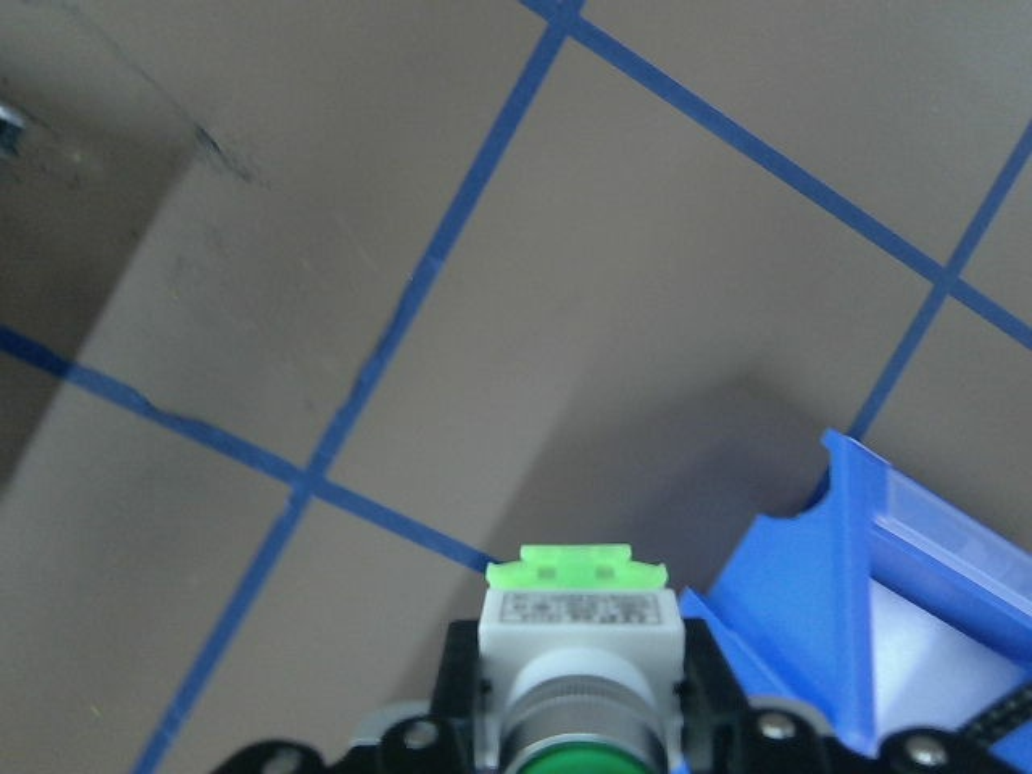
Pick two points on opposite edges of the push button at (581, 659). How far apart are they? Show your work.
Real size ≈ 3.9 cm
Edge pixels: (479, 659), (684, 659)
Size in the image = 684 - 479 = 205 px
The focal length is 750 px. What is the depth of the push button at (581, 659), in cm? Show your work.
Distance from the camera = focal length * real size / size in the image = 750 * 3.9 / 205 = 14.3 cm
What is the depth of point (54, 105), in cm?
29.4
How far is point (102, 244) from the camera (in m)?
0.31
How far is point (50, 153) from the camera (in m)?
0.30
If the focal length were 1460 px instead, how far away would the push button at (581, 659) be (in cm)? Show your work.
Distance from the camera = focal length * real size / size in the image = 1460 * 3.9 / 205 = 27.8 cm
